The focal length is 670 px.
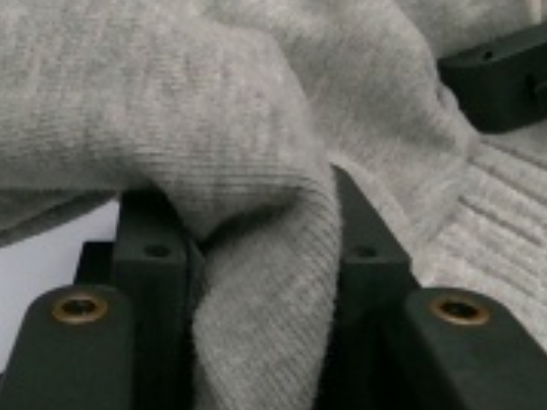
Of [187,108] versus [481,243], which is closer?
[187,108]

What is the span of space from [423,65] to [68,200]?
9.1 centimetres

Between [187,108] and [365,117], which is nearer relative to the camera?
[187,108]

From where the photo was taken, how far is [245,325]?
0.267ft

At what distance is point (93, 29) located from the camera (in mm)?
83

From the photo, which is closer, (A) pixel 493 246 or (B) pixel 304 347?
(B) pixel 304 347

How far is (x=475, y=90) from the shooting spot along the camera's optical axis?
164 mm

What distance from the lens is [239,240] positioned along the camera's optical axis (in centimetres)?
8.6

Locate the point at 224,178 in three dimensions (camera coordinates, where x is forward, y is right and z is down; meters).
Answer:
(0.082, -0.006, -0.003)

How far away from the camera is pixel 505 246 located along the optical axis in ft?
0.49

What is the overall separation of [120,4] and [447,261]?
0.09m

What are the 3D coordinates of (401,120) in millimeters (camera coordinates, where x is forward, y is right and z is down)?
(154, 28, -19)

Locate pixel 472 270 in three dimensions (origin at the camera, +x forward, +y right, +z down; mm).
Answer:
(145, 41, 14)

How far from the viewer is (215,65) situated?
8.4cm

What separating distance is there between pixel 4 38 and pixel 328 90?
3.43 inches

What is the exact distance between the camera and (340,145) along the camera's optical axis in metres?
0.15

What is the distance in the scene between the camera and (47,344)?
0.07 m

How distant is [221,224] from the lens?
0.287 ft

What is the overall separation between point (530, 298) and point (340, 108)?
57 mm

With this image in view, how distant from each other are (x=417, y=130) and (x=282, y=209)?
0.08 m
